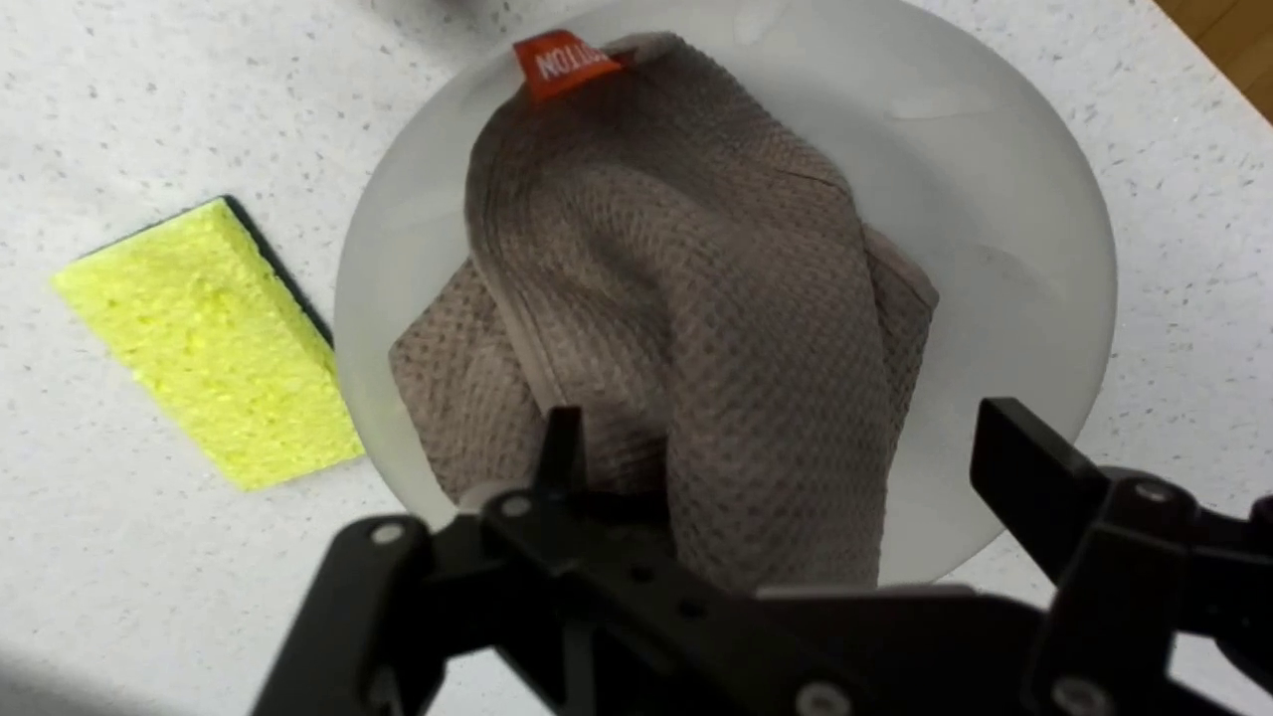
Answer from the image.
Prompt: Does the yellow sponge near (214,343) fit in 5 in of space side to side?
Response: Yes

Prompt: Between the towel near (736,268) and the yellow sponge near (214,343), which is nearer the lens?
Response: The towel

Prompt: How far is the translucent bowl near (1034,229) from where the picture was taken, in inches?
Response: 6.9 in

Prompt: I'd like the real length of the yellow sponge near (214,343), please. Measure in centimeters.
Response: 10.9 cm

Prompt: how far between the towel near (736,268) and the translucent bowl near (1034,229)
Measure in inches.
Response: 2.9 in

